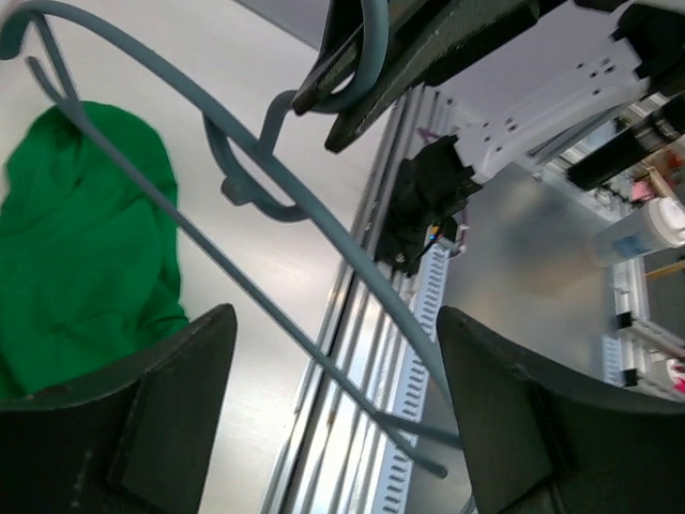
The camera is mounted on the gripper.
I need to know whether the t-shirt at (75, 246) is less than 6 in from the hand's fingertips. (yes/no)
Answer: no
